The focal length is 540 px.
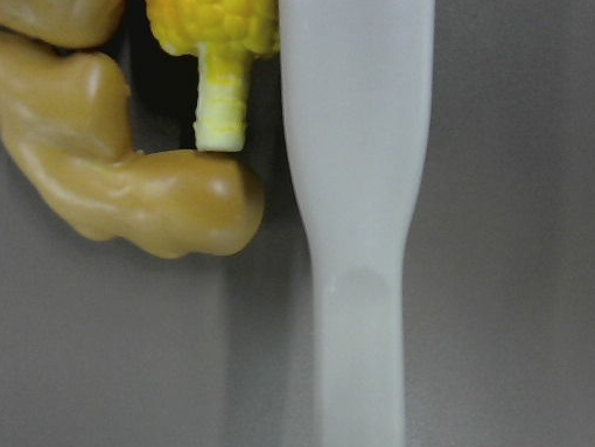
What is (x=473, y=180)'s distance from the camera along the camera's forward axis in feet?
0.69

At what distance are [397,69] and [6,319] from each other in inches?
6.95

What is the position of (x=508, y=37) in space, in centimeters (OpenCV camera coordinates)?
(7.9, -7.0, 20.0)

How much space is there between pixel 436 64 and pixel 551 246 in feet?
0.29

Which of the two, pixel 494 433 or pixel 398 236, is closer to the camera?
pixel 398 236

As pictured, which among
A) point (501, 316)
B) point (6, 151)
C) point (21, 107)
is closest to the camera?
point (21, 107)

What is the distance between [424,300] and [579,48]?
0.11m

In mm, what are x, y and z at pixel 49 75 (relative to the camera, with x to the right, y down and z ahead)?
(-78, -47, 172)

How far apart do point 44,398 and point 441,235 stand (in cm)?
17.0

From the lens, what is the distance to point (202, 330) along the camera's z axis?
0.706ft

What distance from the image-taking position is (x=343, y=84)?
119mm

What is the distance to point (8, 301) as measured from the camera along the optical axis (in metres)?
0.21

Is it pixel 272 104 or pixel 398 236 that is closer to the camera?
pixel 398 236

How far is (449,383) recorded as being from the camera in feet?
0.74

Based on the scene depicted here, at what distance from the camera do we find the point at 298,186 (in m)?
0.13

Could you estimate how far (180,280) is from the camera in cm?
21.1

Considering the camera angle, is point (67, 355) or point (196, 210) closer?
point (196, 210)

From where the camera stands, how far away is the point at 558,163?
0.691ft

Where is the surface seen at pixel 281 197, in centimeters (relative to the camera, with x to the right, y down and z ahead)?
(-0.6, -1.0, 20.8)

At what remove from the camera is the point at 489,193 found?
8.32 inches

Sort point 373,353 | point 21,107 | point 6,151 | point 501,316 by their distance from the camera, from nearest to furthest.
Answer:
point 373,353
point 21,107
point 6,151
point 501,316

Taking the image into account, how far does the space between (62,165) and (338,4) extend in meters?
0.11

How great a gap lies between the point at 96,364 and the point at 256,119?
11.5cm
